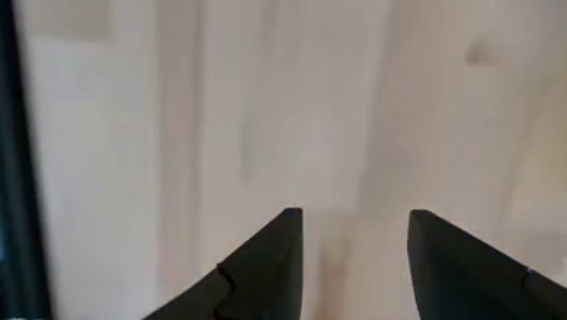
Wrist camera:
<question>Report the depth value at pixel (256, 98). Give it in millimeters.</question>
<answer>about 262 mm</answer>
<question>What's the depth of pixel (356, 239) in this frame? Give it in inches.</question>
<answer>about 11.6 in</answer>
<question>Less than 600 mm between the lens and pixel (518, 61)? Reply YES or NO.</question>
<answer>YES</answer>
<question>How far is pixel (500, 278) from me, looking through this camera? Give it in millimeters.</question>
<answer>about 70 mm</answer>
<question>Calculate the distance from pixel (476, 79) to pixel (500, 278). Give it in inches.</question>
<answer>about 8.1 in</answer>
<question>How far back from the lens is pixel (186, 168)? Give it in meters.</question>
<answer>about 0.281 m</answer>
